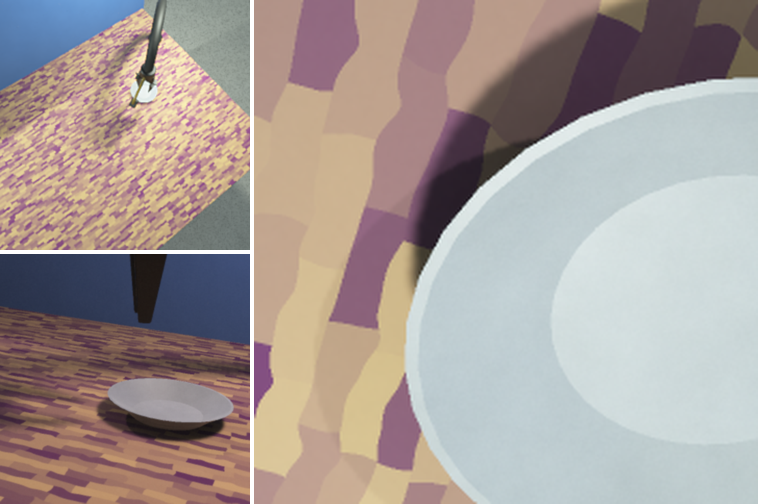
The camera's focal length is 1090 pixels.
- Is point column 433, row 13 located more distant from the camera compared to point column 366, row 352?
- No.
- How much distance separates the camera from the plate seen at column 731, row 327, in cm?
- Approximately 26.8 cm.
- In this photo, does point column 581, row 104 lie less than 40 cm from the point the shot was taken from?
- Yes.
- Camera-to-point column 334, row 312 range, in cm?
- Somewhere near 27.5 cm.
- So is point column 330, row 172 further from the camera than 14 cm, would you say?
- Yes.
